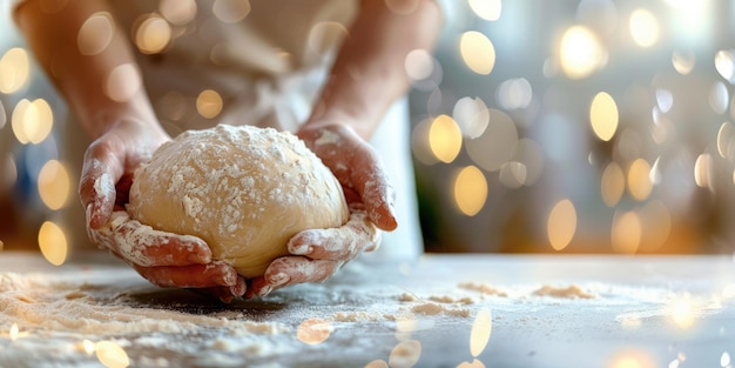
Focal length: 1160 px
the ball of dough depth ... 2.8 ft
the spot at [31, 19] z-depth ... 4.0 ft
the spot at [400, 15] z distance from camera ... 4.1 ft
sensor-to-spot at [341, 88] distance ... 3.7 ft
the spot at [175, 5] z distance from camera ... 4.1 ft
